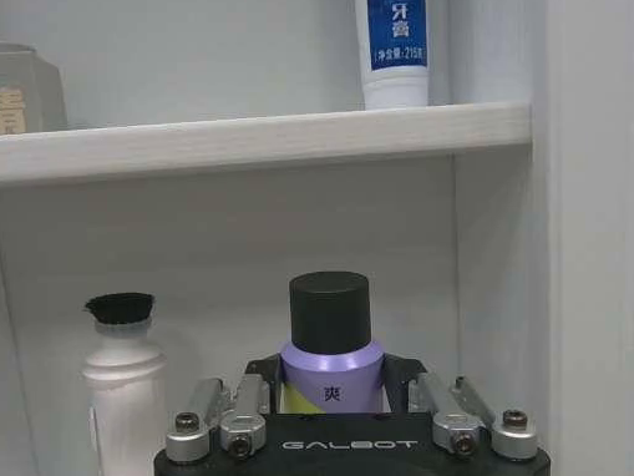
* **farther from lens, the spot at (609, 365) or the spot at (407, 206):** spot at (407, 206)
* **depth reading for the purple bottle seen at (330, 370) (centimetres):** 20.1
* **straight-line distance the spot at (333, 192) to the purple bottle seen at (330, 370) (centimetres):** 12.3
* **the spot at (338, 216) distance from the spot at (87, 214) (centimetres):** 14.5
